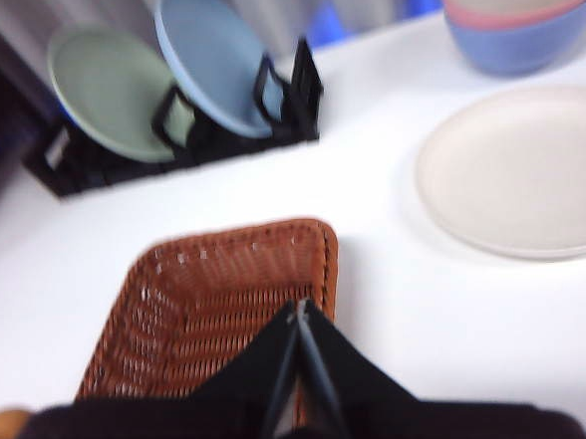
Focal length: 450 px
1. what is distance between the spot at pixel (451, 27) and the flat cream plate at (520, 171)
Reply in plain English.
Measured point to point, the spot at pixel (451, 27) and the flat cream plate at (520, 171) are 0.187 meters apart.
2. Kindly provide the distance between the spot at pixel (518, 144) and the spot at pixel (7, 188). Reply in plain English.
The distance separating the spot at pixel (518, 144) and the spot at pixel (7, 188) is roughly 0.776 meters.
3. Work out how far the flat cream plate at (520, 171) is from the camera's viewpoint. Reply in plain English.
The flat cream plate at (520, 171) lies at roughly 0.406 meters from the camera.
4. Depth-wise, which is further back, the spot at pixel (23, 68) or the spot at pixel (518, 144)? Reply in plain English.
Comparing the spot at pixel (518, 144) and the spot at pixel (23, 68), the more distant object is the spot at pixel (23, 68).
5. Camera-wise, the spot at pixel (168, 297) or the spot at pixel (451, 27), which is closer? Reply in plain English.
Checking the spot at pixel (168, 297) against the spot at pixel (451, 27), the one with less depth is the spot at pixel (168, 297).
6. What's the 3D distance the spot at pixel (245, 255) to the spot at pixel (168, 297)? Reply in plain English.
The spot at pixel (245, 255) and the spot at pixel (168, 297) are 0.090 meters apart.
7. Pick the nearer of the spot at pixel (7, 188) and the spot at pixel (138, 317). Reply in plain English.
Comparing the spot at pixel (7, 188) with the spot at pixel (138, 317), the nearer to the camera is the spot at pixel (138, 317).
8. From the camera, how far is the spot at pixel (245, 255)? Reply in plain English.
The spot at pixel (245, 255) appears at a camera distance of 0.393 meters.
